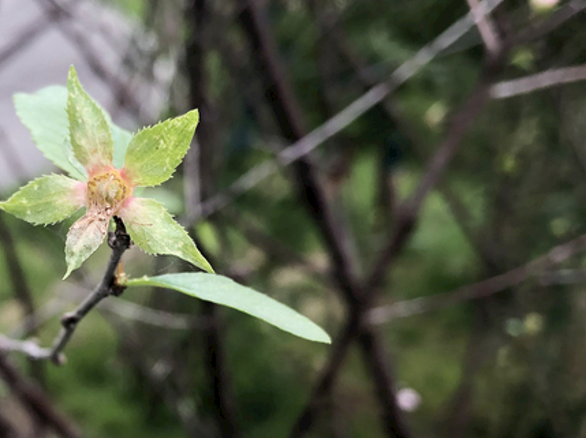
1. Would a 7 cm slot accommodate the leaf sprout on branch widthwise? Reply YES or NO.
YES.
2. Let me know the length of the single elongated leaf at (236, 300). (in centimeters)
3.3 cm.
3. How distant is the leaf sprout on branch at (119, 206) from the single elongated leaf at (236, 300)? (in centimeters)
2.4 cm.
